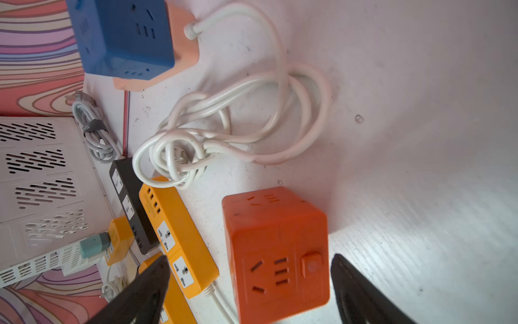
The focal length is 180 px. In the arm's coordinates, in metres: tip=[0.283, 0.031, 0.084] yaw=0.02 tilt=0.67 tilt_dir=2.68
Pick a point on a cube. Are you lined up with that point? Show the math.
Cube: pixel (277, 252)
Where the gripper would land if lowered vertically: (257, 260)
Gap right in the image ≈ 0.007 m
Gap up in the image ≈ 0.003 m
Image right, in the arm's axes = (cos(yaw), sin(yaw)) = (cos(0.02), sin(0.02)) = (1.000, 0.020)
Image up, in the arm's axes = (-sin(yaw), cos(yaw)) = (-0.020, 1.000)
Move = gap right × image right + gap up × image up = 0.007 × (1.000, 0.020) + 0.003 × (-0.020, 1.000) = (0.007, 0.003) m
Goal = tip + move = (0.283, 0.031) + (0.007, 0.003) = (0.290, 0.034) m
Length of the move = √(0.007² + 0.003²) = 0.008 m
Lined up (within 0.02 m)? 0.008 < 0.02, so yes
